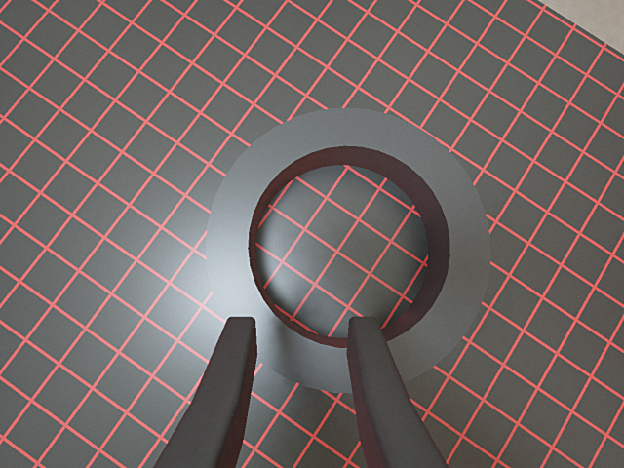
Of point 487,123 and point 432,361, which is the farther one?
point 487,123

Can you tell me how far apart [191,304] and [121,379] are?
0.041 m

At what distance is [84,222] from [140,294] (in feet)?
0.131

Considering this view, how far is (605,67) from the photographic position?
0.580 ft

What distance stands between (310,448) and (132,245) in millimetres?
113

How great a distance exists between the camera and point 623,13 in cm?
110.0

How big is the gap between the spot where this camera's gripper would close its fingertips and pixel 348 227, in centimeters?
7.7

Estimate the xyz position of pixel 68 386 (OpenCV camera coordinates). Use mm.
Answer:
(-99, 62, 151)

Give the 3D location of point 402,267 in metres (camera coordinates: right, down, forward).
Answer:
(0.040, 0.015, 0.162)

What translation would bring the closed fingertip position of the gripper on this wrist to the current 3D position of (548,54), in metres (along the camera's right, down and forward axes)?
(0.116, -0.113, 0.082)

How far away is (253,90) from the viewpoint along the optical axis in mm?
169

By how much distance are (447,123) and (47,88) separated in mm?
182

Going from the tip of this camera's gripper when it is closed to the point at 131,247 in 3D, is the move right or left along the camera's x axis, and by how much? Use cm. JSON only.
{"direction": "left", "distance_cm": 7.5}

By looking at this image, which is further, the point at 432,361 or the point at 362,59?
the point at 362,59

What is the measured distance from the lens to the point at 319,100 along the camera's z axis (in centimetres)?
17.0

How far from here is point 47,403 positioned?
0.150 m

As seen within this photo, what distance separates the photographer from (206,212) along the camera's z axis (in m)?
0.161

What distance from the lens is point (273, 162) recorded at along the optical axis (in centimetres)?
14.0

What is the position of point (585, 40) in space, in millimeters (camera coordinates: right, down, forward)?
(132, -94, 178)

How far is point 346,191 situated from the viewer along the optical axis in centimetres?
16.5

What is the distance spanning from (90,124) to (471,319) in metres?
0.179

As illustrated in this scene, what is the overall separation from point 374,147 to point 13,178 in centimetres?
15.5

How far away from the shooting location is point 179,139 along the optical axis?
0.165m

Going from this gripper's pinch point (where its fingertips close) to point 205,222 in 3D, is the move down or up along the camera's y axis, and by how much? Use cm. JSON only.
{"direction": "up", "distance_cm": 3.2}
